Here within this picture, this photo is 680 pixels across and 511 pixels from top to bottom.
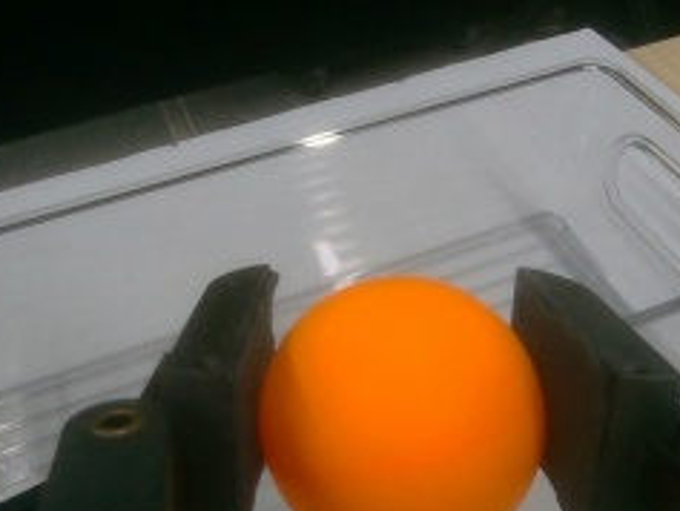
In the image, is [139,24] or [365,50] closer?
[139,24]

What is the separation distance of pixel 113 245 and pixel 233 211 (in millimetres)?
39

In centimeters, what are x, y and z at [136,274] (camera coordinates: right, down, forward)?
(-6.8, 0.6, 20.6)

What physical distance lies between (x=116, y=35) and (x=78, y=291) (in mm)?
940

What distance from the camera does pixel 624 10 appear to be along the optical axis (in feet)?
4.111

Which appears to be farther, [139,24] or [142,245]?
[139,24]

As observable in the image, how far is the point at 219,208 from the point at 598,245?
0.153m

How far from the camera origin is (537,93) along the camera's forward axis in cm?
21.7

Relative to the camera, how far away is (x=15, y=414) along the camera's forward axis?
213 mm

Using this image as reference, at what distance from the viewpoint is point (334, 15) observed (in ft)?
3.798

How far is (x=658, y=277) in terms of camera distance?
0.755ft

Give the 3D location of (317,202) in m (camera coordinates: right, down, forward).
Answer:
(-0.008, -0.018, 0.216)

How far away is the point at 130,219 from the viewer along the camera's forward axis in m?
0.189

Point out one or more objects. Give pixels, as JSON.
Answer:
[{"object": "orange ball", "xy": [403, 417]}]

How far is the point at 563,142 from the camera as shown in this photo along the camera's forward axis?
0.777 feet

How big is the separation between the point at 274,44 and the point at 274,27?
3.9 centimetres

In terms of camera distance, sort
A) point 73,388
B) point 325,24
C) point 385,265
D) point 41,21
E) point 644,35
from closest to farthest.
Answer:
point 73,388
point 385,265
point 41,21
point 325,24
point 644,35

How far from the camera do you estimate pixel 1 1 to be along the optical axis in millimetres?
892
